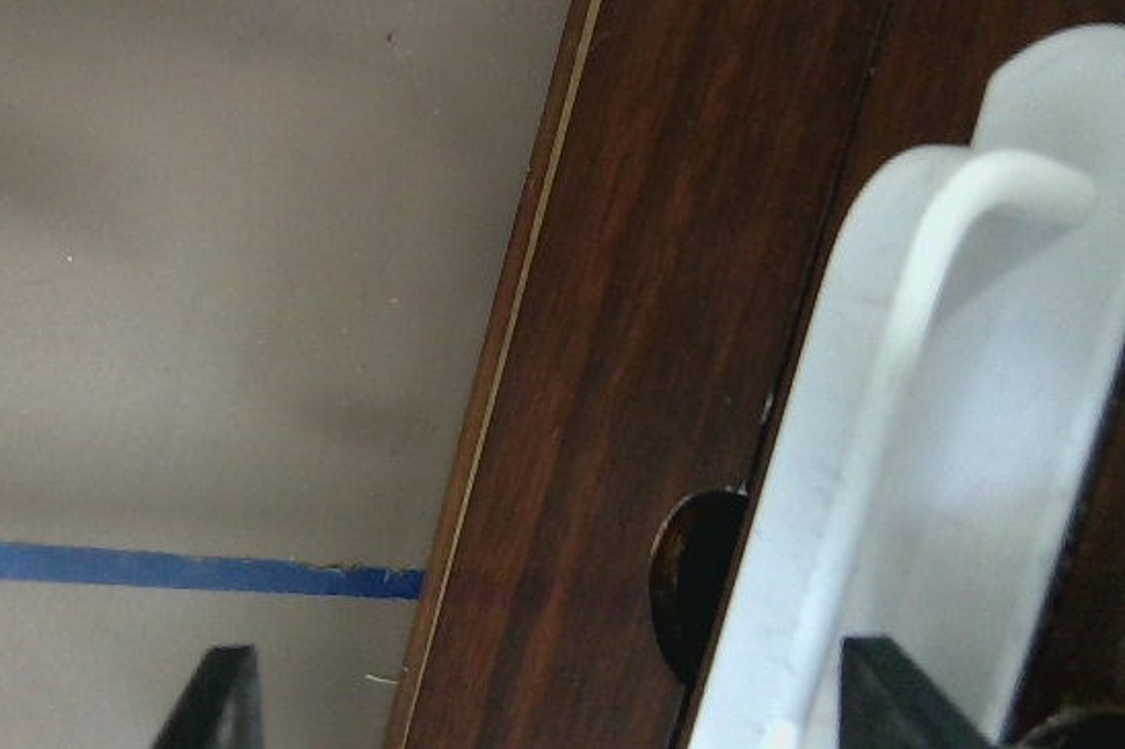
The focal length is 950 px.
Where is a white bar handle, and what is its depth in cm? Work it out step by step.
Position in the image: (941, 434)
Endpoints: (793, 384), (1085, 470)
Span in pixels = √((1085 − 793)² + (470 − 384)²) = 304 px
True span ≈ 3.7 cm
Depth = focal length × true span / span in pixels = 950 × 3.7 / 304 = 11.6 cm
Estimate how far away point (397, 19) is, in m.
0.251
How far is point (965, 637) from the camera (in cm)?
12.4
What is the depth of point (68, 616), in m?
0.246
